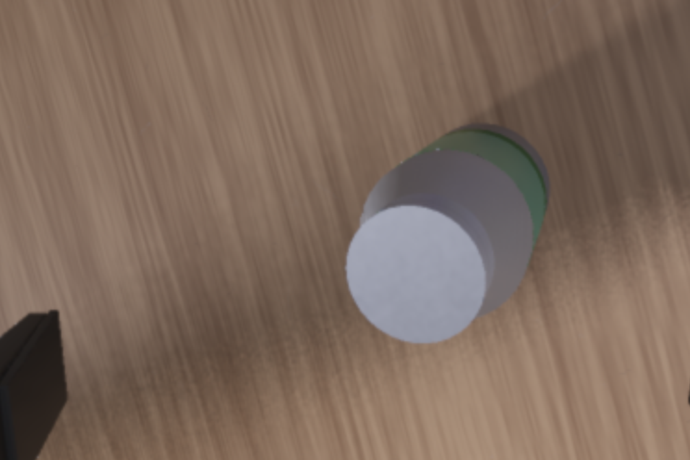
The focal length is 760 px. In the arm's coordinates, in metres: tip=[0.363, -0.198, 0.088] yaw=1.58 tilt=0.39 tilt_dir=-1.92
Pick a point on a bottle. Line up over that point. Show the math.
Bottle: pixel (447, 232)
Spot straight below the gripper: (420, 292)
Gap right in the image ≈ 0.005 m
Gap up in the image ≈ 0.013 m
Image right, in the arm's axes = (cos(yaw), sin(yaw)) = (cos(1.58), sin(1.58)) = (-0.009, 1.000)
Image up, in the arm's axes = (-sin(yaw), cos(yaw)) = (-1.000, -0.009)
Move = gap right × image right + gap up × image up = 0.005 × (-0.009, 1.000) + 0.013 × (-1.000, -0.009) = (-0.013, 0.005) m
Goal = tip + move = (0.363, -0.198) + (-0.013, 0.005) = (0.350, -0.193) m
Length of the move = √((-0.013)² + 0.005²) = 0.014 m
Lined up before the move (within 0.02 m)? 0.014 < 0.02, so yes
